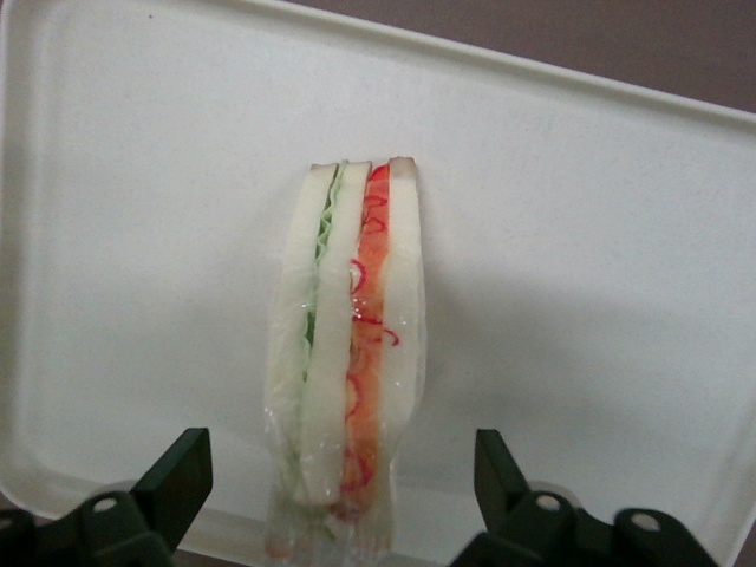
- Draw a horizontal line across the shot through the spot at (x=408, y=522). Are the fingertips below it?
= no
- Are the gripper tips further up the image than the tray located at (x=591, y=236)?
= no
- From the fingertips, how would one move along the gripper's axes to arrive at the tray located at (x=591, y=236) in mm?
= 107 right / 68 up / 54 forward
